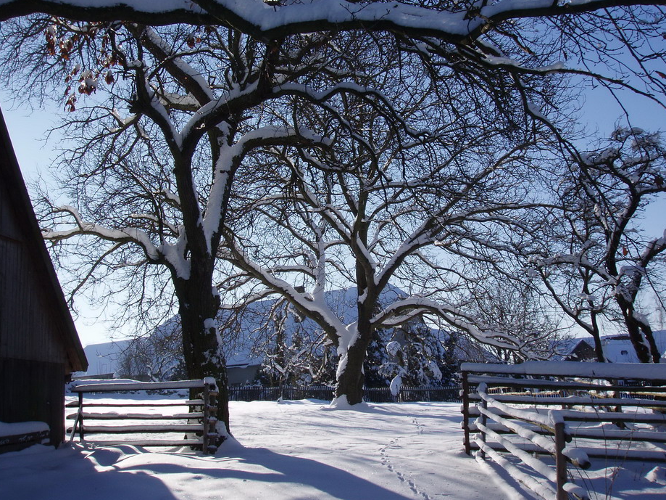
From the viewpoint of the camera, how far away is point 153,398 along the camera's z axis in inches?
1293

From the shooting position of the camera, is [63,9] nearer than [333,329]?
Yes

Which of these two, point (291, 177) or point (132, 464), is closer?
point (132, 464)

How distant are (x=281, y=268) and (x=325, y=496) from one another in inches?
643

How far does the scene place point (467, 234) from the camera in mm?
17731

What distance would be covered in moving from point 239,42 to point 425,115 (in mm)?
3832

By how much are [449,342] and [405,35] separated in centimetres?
1950

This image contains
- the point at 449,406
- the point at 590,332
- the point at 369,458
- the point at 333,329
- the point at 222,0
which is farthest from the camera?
the point at 449,406

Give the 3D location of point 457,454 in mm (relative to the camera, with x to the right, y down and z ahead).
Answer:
(1945, 3191, 8626)

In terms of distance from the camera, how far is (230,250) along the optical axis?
1609 cm

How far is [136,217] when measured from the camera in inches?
515

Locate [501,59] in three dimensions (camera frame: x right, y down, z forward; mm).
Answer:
(2140, -2407, 7025)

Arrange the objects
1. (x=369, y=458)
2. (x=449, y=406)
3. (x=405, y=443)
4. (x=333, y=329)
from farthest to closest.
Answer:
1. (x=449, y=406)
2. (x=333, y=329)
3. (x=405, y=443)
4. (x=369, y=458)

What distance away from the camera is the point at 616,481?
695 cm

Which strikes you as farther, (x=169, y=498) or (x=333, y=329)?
(x=333, y=329)

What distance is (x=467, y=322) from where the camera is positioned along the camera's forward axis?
68.1 ft

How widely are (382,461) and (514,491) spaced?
8.77 ft

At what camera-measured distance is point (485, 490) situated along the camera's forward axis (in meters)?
6.42

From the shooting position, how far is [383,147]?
10.1 m

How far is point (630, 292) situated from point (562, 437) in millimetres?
8175

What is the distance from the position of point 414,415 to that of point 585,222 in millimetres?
10904

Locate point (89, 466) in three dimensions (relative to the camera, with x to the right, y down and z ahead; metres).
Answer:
(-3.51, 3.11, 7.92)

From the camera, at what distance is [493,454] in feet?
23.5
